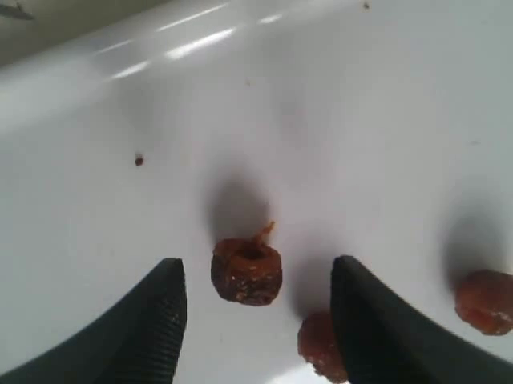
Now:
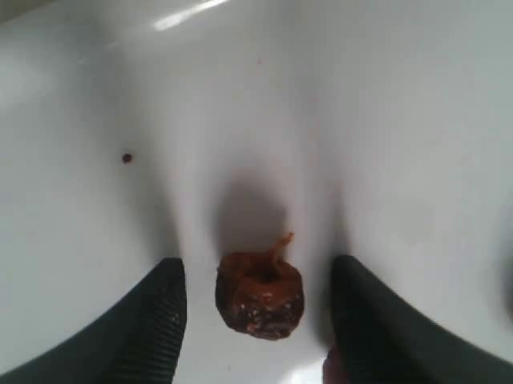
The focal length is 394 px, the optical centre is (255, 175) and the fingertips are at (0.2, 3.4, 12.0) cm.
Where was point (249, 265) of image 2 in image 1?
[239, 247]
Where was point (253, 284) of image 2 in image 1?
[241, 260]
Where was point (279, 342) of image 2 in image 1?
[262, 307]
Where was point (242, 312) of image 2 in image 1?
[232, 283]
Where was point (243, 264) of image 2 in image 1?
[233, 246]
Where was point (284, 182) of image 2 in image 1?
[267, 179]
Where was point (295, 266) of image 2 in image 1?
[276, 248]
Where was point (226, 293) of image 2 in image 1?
[220, 268]
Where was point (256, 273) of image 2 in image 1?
[244, 252]
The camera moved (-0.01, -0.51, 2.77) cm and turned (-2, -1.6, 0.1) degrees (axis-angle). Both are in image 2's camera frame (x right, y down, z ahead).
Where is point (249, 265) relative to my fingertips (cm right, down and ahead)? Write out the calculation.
Match in image 1: (239, 247)
Lens distortion: small
Without the rotation = (239, 247) rotated by (2, 1.6, -0.1) degrees = (250, 233)
Shift in y = 233 - 265 = -32 px
Pixels from centre = 233 - 175 = 58 px
Depth = (focal length * move down - pixels from centre * move ahead) / shift = (394 * (-0.51) - 58 * 2.77) / (-32) = (-200.94 - 160.66) / (-32) = -361.6 / (-32) = 11.3 cm
Right of the camera = (x - centre x) * depth / focal length = (249 - 255) * 11.3 / 394 = -0.2 cm
Down from the camera = (y - centre y) * depth / focal length = (265 - 175) * 11.3 / 394 = 2.6 cm
From the fingertips = (right, down, depth) - fingertips = (-0.2, 2.6, 11.3) - (0.2, 3.4, 12.0) = (-0.4, -0.8, -0.7) cm
Between the fingers? yes
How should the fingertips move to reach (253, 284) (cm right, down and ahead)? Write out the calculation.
Match in image 1: (241, 260)
Lens distortion: small
Without the rotation = (241, 260) rotated by (2, 1.6, -0.1) degrees = (252, 246)
Shift in y = 246 - 284 = -38 px
Pixels from centre = 246 - 175 = 71 px
Depth = (focal length * move down - pixels from centre * move ahead) / shift = (394 * (-0.51) - 71 * 2.77) / (-38) = (-200.94 - 196.67) / (-38) = -397.61 / (-38) = 10.5 cm
Right of the camera = (x - centre x) * depth / focal length = (253 - 255) * 10.5 / 394 = -0.1 cm
Down from the camera = (y - centre y) * depth / focal length = (284 - 175) * 10.5 / 394 = 2.9 cm
From the fingertips = (right, down, depth) - fingertips = (-0.1, 2.9, 10.5) - (0.2, 3.4, 12.0) = (-0.3, -0.5, -1.5) cm
Between the fingers? yes
